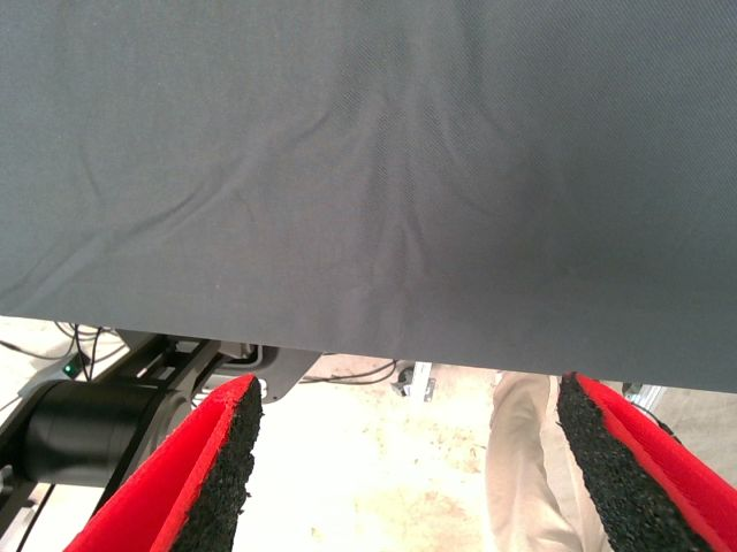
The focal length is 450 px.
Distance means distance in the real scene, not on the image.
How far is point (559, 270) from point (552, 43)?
10.8 cm

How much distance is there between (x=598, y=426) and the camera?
0.269 ft

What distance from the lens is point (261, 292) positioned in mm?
246

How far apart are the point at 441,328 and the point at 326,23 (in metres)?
0.161

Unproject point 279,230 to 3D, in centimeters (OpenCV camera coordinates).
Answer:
(-4.7, -2.8, 22.7)

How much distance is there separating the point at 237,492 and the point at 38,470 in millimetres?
564

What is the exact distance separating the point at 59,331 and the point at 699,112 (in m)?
1.466

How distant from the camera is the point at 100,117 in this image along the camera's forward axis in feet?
0.658

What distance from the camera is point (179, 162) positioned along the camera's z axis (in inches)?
8.28

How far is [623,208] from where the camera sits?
213mm

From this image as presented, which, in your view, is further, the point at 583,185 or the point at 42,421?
the point at 42,421

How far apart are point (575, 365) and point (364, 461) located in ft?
4.606

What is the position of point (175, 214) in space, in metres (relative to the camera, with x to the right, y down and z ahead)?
(-0.099, -0.036, 0.224)

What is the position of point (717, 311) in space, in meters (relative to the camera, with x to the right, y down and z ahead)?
(0.189, 0.014, 0.239)

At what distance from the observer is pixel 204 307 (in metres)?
0.252

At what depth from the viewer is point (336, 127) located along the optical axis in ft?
0.657

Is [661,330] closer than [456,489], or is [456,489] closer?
[661,330]

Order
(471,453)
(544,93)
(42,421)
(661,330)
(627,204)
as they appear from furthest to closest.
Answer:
(471,453), (42,421), (661,330), (627,204), (544,93)

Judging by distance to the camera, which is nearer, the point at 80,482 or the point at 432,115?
the point at 432,115

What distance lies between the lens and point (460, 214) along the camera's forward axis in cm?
21.8

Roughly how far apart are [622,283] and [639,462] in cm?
18.8

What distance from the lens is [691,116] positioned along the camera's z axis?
0.192 metres

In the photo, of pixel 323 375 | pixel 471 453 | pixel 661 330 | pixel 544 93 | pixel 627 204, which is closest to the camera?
pixel 544 93
